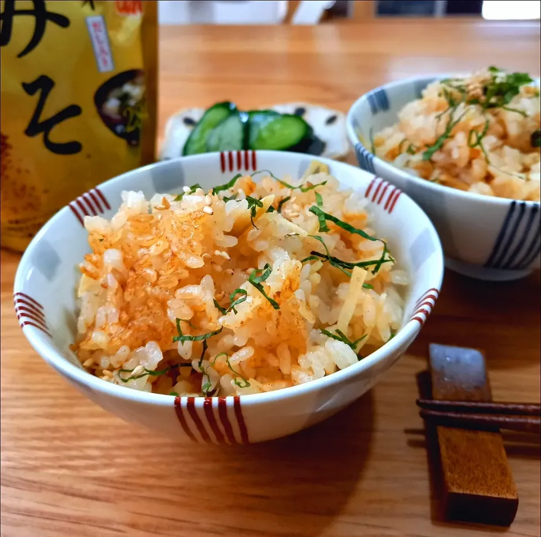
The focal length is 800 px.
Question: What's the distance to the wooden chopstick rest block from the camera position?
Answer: 8.7 inches

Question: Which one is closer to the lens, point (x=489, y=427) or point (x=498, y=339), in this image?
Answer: point (x=489, y=427)

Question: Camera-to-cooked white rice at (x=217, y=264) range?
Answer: 8.5 inches

